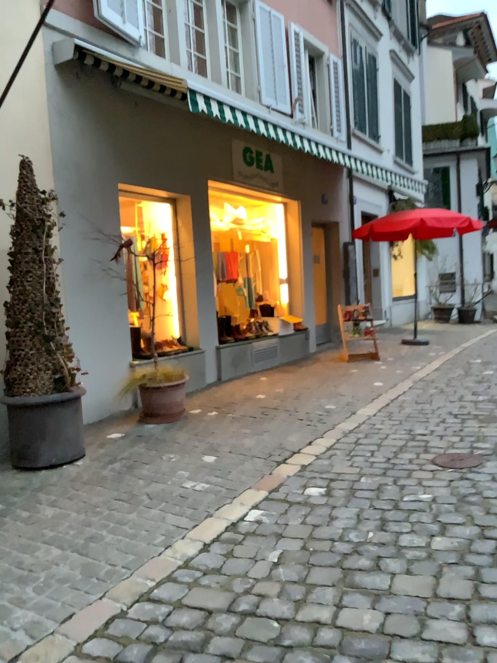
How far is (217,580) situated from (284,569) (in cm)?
30

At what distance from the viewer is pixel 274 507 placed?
3.07 metres

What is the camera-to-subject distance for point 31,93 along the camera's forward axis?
171 inches

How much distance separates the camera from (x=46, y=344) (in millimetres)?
3896

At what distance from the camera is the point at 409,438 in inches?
160

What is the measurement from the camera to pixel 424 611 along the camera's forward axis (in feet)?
6.63

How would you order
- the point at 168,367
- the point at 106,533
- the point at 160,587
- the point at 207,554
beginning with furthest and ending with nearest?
the point at 168,367, the point at 106,533, the point at 207,554, the point at 160,587

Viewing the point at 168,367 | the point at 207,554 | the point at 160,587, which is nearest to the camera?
the point at 160,587

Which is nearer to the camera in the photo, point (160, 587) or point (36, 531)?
point (160, 587)

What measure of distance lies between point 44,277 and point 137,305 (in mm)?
1038

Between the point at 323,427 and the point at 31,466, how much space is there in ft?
7.29

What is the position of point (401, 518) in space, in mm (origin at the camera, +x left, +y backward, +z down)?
(-779, -2781, 980)

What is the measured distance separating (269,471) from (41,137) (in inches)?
125

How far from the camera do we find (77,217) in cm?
470

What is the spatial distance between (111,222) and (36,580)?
3.16m

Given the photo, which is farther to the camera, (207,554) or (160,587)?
(207,554)

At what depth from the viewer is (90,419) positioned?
16.4 ft

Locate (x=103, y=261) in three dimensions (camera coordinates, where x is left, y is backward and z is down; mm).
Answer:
(1271, -4855, -553)

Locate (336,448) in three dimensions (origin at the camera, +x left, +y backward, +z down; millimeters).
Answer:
(-650, -4008, 903)

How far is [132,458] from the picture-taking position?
3.94 m

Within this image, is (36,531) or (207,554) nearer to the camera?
(207,554)

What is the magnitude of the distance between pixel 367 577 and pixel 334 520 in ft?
1.83

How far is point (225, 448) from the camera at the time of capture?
160 inches
